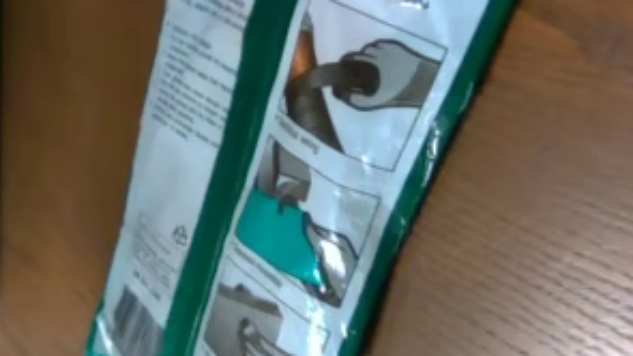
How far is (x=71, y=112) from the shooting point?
13.59 inches

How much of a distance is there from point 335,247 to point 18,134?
0.246 metres

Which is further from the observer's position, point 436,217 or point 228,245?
point 228,245

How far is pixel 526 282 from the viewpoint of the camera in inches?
7.74

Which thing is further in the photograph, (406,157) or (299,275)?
(299,275)

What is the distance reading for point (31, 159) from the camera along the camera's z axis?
0.379 metres

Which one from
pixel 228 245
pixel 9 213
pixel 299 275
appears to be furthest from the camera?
pixel 9 213

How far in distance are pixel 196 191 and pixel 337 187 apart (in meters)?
0.075

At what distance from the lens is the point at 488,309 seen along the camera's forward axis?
0.671 feet

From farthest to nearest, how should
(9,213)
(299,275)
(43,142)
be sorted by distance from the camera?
(9,213), (43,142), (299,275)

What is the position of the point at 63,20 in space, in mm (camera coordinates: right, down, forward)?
(-124, -77, 343)

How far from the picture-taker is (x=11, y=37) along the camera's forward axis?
379 millimetres

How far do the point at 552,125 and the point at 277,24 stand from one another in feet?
0.304

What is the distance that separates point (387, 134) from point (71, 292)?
232 mm

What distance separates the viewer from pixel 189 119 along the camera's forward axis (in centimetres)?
26.7

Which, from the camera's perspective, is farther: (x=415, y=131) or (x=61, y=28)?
(x=61, y=28)

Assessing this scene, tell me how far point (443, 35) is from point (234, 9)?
8.5 cm

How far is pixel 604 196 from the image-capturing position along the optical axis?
0.182 meters

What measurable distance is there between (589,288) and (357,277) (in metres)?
0.067

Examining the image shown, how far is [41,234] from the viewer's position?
37.8 cm

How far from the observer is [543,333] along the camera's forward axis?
0.194 metres

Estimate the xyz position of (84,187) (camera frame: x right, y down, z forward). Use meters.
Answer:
(-0.117, 0.005, 0.344)

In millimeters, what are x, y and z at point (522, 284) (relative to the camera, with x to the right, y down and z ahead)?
(57, 30, 197)
